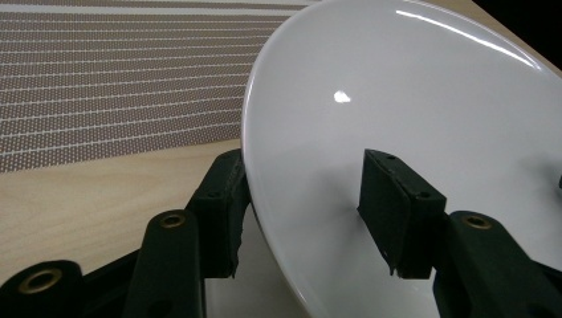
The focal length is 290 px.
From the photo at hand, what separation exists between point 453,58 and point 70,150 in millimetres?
238

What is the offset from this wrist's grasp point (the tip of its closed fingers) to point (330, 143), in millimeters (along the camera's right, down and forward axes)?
(11, -14, 9)

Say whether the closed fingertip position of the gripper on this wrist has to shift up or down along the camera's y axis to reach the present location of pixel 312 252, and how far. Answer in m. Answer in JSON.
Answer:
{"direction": "down", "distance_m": 0.022}

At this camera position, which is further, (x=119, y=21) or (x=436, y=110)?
(x=119, y=21)

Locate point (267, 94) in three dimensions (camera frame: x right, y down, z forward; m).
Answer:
(-0.006, -0.026, 0.116)

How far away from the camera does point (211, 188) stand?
0.076 m

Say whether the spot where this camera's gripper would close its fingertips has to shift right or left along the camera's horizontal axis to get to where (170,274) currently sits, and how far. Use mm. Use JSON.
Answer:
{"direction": "left", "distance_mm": 30}

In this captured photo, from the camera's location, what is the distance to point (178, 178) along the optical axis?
17.2 centimetres

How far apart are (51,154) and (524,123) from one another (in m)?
0.278

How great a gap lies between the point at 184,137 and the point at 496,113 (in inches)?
7.67

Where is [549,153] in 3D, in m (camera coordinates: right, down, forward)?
(0.156, -0.004, 0.166)

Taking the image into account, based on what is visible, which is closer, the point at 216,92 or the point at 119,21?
the point at 216,92

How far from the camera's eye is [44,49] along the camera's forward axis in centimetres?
20.7

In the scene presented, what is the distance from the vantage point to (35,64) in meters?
0.197

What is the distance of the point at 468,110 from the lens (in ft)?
0.563

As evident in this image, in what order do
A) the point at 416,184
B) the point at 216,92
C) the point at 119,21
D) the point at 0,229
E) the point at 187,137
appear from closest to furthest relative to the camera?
the point at 416,184, the point at 0,229, the point at 187,137, the point at 216,92, the point at 119,21

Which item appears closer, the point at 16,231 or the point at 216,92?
the point at 16,231

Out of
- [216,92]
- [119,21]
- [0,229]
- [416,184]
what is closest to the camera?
[416,184]

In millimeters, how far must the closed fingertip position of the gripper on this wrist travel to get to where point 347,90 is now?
60

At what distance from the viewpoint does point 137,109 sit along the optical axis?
0.635ft

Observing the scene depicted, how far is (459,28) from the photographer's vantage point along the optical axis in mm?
180

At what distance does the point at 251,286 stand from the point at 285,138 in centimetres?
8.0

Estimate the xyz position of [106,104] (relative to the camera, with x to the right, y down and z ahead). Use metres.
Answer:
(-0.117, -0.037, 0.191)

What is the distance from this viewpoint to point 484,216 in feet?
0.227

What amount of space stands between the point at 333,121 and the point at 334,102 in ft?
0.040

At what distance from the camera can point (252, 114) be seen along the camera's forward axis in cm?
10.7

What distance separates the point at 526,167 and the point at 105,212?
0.235 m
